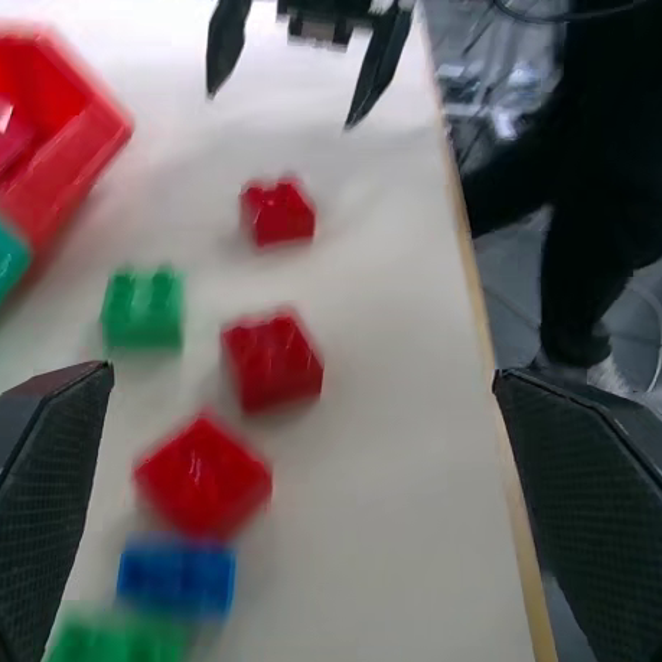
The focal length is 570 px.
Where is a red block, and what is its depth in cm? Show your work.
Pixel: (204, 482)
Opposite edges: (167, 443), (244, 521)
Size in the image = √((244 − 167)² + (521 − 443)²) = 110 px
True size ≈ 3.4 cm
Distance from the camera = focal length × true size / size in the image = 570 × 3.4 / 110 = 17.6 cm
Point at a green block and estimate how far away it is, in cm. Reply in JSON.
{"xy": [95, 656], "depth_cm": 13.9}
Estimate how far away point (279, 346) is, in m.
0.213
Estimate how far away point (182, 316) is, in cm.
22.8
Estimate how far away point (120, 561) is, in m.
0.161
